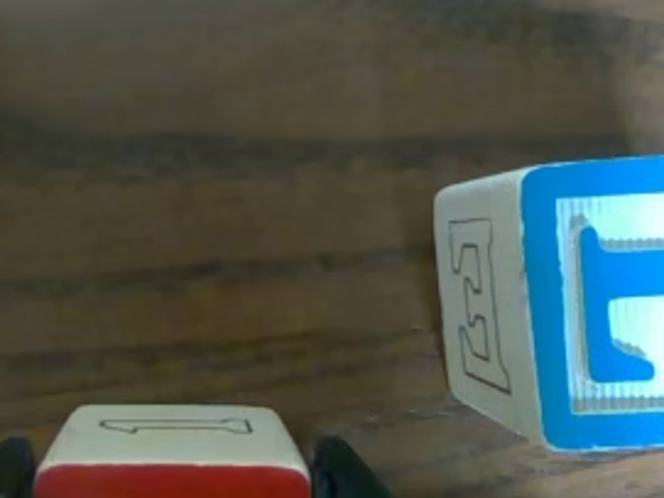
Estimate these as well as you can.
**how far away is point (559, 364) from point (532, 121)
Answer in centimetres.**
4.4 centimetres

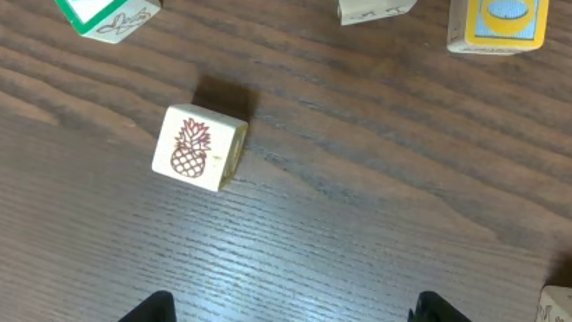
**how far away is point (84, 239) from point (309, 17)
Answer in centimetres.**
15.8 centimetres

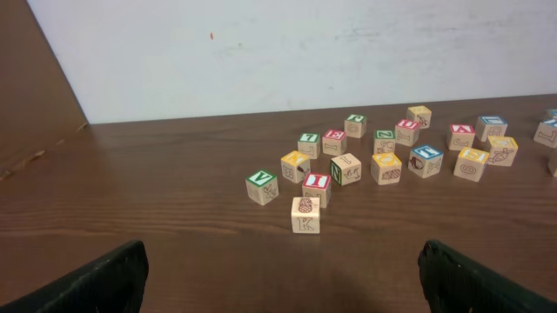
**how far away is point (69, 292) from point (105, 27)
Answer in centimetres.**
65.7 centimetres

